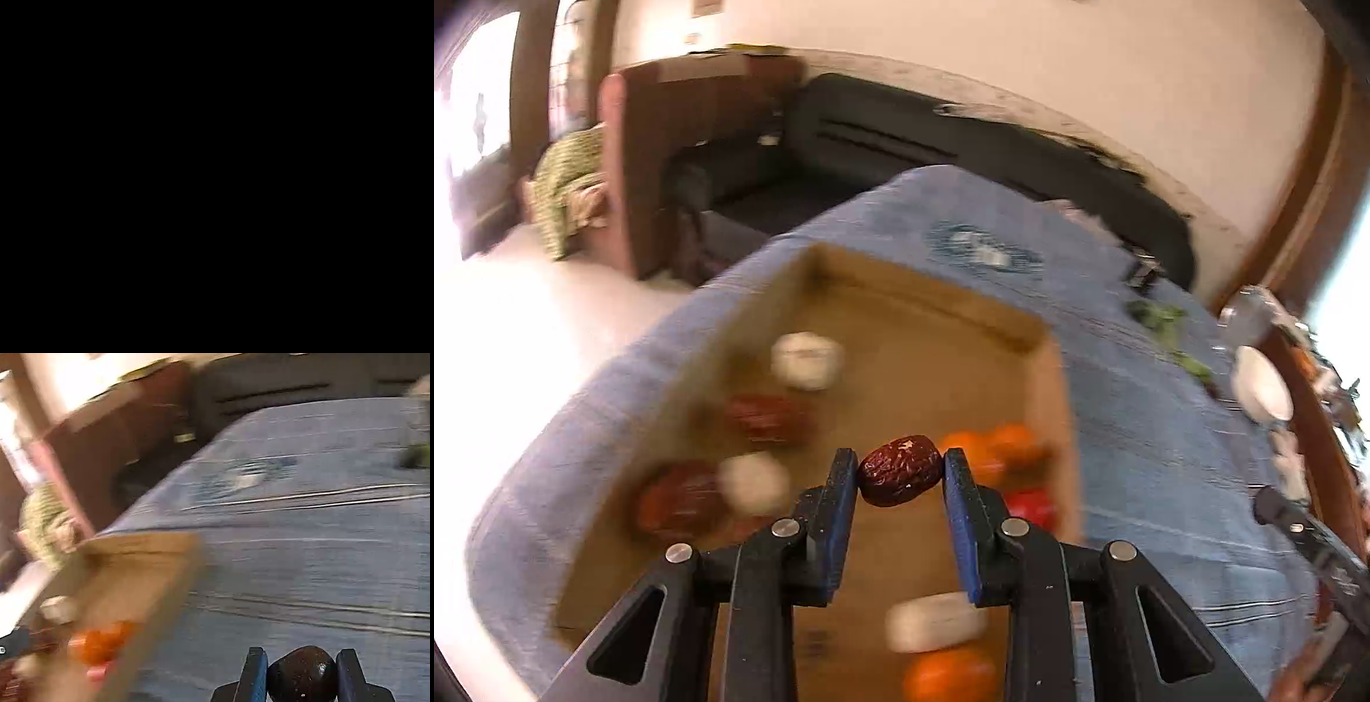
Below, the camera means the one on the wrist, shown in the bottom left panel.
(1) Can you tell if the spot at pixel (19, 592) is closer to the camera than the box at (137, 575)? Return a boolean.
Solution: false
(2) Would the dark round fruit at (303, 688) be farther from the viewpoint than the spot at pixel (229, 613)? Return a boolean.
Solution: false
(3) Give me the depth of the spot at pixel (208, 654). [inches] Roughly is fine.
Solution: Somewhere near 10 inches.
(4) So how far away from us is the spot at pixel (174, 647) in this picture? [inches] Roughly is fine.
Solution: It's about 11 inches away.
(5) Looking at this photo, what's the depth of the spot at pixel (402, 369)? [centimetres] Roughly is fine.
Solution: It's about 101 centimetres away.
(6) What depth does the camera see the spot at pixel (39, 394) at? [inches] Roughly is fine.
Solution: The depth is 119 inches.
